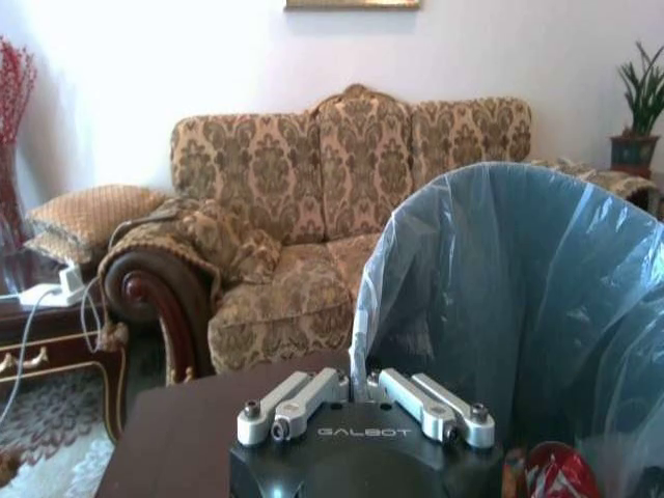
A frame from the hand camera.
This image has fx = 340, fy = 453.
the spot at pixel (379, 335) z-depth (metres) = 0.2
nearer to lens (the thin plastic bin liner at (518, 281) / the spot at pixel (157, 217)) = thin plastic bin liner at (518, 281)
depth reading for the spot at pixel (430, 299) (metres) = 0.2
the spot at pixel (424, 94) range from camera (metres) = 2.2
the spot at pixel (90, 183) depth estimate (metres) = 1.9
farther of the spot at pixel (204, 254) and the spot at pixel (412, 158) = spot at pixel (412, 158)
